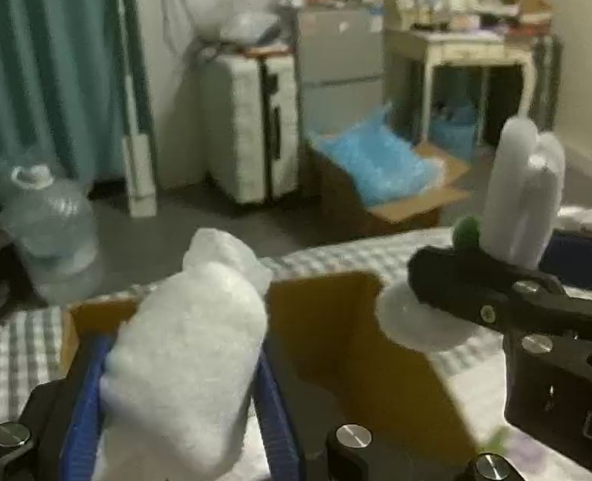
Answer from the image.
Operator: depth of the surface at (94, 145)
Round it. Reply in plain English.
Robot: The picture puts the surface at (94, 145) at a depth of 1.9 meters.
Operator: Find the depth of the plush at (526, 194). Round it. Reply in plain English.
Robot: The plush at (526, 194) has a depth from the camera of 0.1 meters.
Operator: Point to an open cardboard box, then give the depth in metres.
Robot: (345, 347), 0.4 meters
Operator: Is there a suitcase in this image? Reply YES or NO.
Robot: YES.
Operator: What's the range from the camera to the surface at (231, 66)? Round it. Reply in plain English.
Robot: The camera's distance to the surface at (231, 66) comes out to 1.5 meters.
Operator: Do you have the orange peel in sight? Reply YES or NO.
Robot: NO.
